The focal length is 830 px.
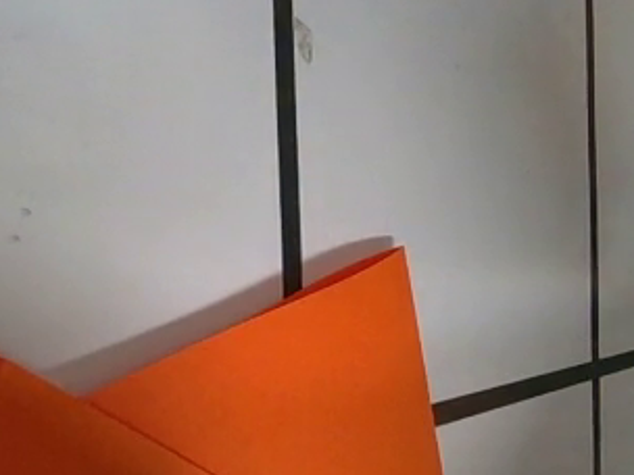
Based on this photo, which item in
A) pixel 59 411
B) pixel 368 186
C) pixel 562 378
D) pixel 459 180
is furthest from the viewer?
pixel 562 378

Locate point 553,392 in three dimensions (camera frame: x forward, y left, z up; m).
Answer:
(0.171, -0.047, -0.031)

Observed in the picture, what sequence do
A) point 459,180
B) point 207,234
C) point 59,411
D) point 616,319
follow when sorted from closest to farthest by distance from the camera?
1. point 59,411
2. point 207,234
3. point 459,180
4. point 616,319

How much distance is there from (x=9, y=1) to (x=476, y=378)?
101mm

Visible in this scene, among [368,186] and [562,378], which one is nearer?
[368,186]

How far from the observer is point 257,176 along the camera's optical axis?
10.7cm

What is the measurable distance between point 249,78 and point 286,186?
0.015m

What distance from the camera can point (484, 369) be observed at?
0.150 m

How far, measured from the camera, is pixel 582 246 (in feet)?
0.604

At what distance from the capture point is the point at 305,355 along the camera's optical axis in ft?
0.355

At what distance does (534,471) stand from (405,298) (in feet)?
0.196

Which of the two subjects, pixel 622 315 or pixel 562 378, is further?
pixel 622 315

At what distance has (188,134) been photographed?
0.098m

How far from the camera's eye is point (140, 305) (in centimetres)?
9.1

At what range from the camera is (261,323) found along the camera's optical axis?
10.3 cm

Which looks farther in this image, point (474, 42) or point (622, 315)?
point (622, 315)

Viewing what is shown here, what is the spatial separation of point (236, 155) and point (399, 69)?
3.9 cm

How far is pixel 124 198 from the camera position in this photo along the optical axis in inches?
3.53

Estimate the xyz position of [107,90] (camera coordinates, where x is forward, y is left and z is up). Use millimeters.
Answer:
(89, 23, 16)

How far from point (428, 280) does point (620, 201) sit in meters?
0.083

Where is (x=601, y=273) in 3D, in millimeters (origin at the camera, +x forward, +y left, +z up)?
(192, -62, -8)

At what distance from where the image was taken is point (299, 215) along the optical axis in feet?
0.370
